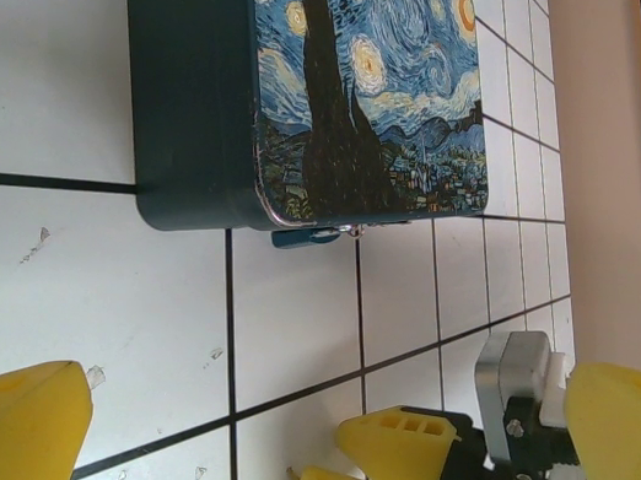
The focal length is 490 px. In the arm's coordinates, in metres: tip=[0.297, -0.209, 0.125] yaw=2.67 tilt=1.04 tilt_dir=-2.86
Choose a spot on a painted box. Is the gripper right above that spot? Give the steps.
Painted box: at (360, 70)
Spot straight below the gripper: (64, 344)
Error right in the picture ≈ 0.067 m
Error up in the picture ≈ 0.100 m
Picture right, in the arm's axes = (cos(yaw), sin(yaw)) = (cos(2.67), sin(2.67)) = (-0.891, 0.454)
Picture up, in the arm's axes = (-sin(yaw), cos(yaw)) = (-0.454, -0.891)
Move = error right × picture right + error up × picture up = 0.067 × (-0.891, 0.454) + 0.100 × (-0.454, -0.891) = (-0.105, -0.059) m
Target = tip + move = (0.297, -0.209) + (-0.105, -0.059) = (0.192, -0.268) m
Distance to move = √((-0.105)² + (-0.059)²) = 0.120 m
Lined up (within 0.02 m)? 0.120 ≥ 0.02, so no
